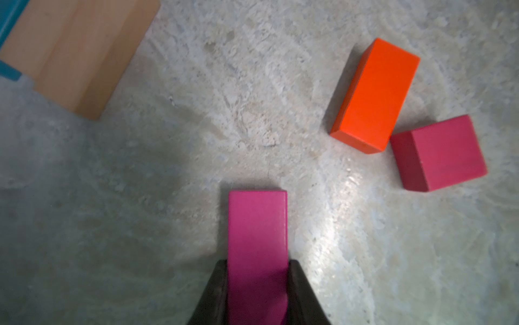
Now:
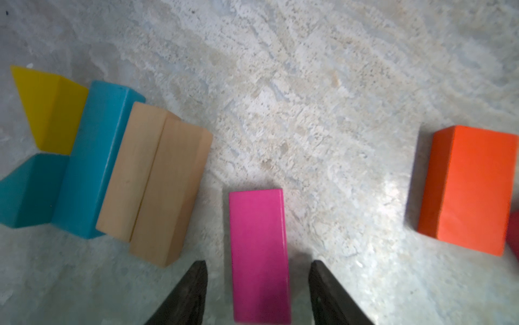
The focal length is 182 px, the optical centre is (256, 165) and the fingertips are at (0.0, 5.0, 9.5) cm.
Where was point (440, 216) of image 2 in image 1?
[346, 111]
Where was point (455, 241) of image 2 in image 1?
[353, 133]
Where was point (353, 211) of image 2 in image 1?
[280, 107]
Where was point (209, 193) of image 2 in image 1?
[144, 62]
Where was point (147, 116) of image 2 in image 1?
out of view
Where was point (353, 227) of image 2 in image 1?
[277, 121]
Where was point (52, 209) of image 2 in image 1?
out of view
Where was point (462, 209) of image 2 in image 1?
[364, 109]
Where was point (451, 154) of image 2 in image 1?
[366, 63]
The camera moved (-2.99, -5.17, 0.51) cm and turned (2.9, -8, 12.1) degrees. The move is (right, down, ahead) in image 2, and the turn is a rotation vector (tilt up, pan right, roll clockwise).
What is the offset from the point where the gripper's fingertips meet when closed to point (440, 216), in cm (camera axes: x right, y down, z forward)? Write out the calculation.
In image 1: (346, 111)
Lens distortion: small
With the camera's turn undone = (346, 111) rotated by (-2.9, 8, -12.1) degrees = (364, 96)
Disparity in y = 96 - 216 = -120 px
Pixels from centre = 96 - 165 = -69 px
Depth = (focal length * move down - pixels from centre * move ahead) / disparity = (182 * (-5.17) - (-69) * 0.51) / (-120) = (-940.94 - (-35.19)) / (-120) = -905.75 / (-120) = 7.5 cm
Right of the camera: about 7.6 cm
Down from the camera: about 1.9 cm
Offset = (right, down, depth) - fingertips = (7.6, 1.9, 7.5) - (0.0, 5.0, 9.5) = (7.6, -3.1, -2.0) cm
Would the fingertips close on that exact spot? no
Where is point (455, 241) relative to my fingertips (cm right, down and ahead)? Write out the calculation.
In image 1: (353, 133)
Lens distortion: small
With the camera's turn undone = (353, 133) rotated by (-2.9, 8, -12.1) degrees = (378, 116)
Disparity in y = 116 - 241 = -125 px
Pixels from centre = 116 - 165 = -49 px
Depth = (focal length * move down - pixels from centre * move ahead) / disparity = (182 * (-5.17) - (-49) * 0.51) / (-125) = (-940.94 - (-24.99)) / (-125) = -915.95 / (-125) = 7.3 cm
Right of the camera: about 8.1 cm
Down from the camera: about 2.9 cm
Offset = (right, down, depth) - fingertips = (8.1, 2.9, 7.3) - (0.0, 5.0, 9.5) = (8.1, -2.1, -2.2) cm
Would the fingertips close on that exact spot? no
